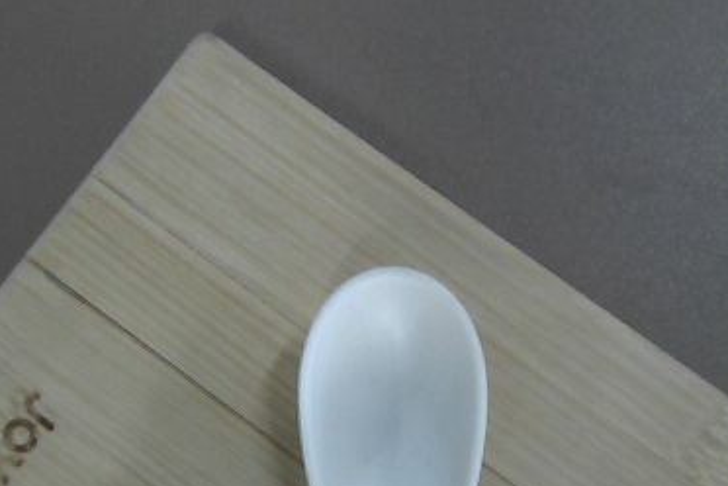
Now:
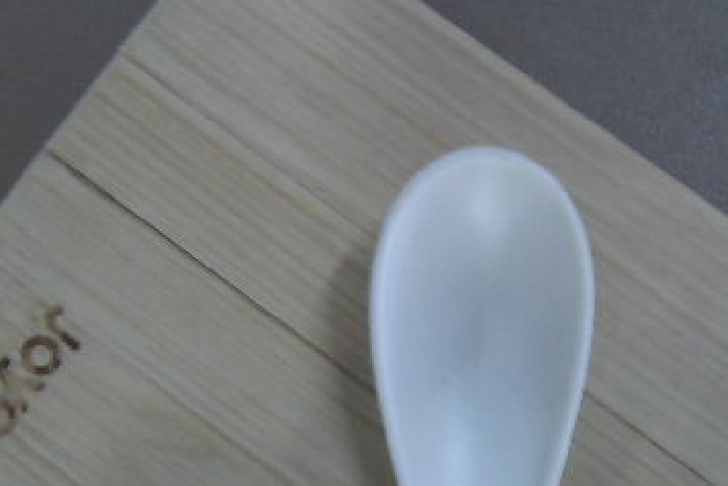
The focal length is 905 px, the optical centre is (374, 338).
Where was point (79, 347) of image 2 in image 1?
[53, 428]
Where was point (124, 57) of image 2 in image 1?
[95, 179]
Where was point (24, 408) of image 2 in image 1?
[5, 481]
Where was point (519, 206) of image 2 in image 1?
[423, 316]
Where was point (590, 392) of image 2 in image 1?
[493, 469]
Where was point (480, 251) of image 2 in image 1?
[391, 353]
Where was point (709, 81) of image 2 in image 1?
[603, 193]
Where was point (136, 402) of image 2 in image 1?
[102, 476]
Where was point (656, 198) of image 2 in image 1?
[550, 300]
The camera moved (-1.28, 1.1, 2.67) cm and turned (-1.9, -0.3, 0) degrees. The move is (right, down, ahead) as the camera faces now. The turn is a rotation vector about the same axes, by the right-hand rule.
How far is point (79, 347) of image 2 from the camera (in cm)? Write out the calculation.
In image 1: (53, 428)
Lens distortion: small
Corrected for the turn = (53, 428) rotated by (1.9, 0.3, 0) degrees = (59, 398)
Parallax in y = 398 - 347 = 51 px
Pixels from centre = 398 - 338 = 60 px
Depth = (focal length * move down - pixels from centre * move ahead) / parallax = (905 * 1.1 - 60 * 2.67) / 51 = (995.5 - 160.2) / 51 = 835.3 / 51 = 16.4 cm
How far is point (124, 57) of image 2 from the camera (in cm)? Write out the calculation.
In image 1: (95, 179)
Lens distortion: small
Corrected for the turn = (95, 179) rotated by (1.9, 0.3, 0) degrees = (98, 148)
Parallax in y = 148 - 57 = 91 px
Pixels from centre = 148 - 338 = -190 px
Depth = (focal length * move down - pixels from centre * move ahead) / parallax = (905 * 1.1 - (-190) * 2.67) / 91 = (995.5 - (-507.3)) / 91 = 1502.8 / 91 = 16.5 cm
